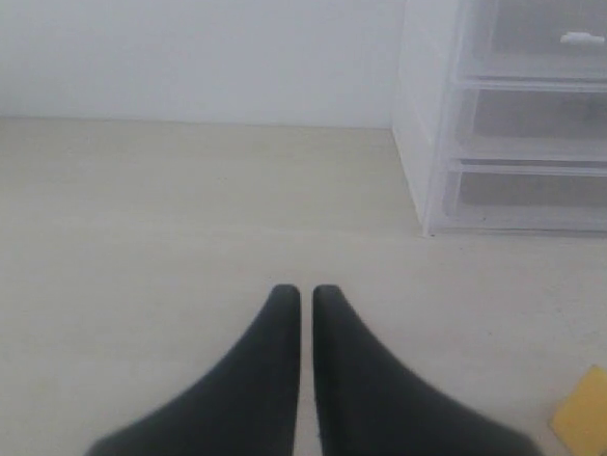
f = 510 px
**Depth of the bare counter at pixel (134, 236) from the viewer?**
Its depth is about 46.2 cm.

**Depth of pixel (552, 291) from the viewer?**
Its depth is about 40.8 cm.

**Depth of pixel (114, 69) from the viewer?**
Its depth is about 63.4 cm.

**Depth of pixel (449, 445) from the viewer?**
Its depth is about 5.5 cm.

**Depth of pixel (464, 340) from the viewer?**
Its depth is about 36.5 cm.

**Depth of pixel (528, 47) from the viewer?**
Its depth is about 38.6 cm.

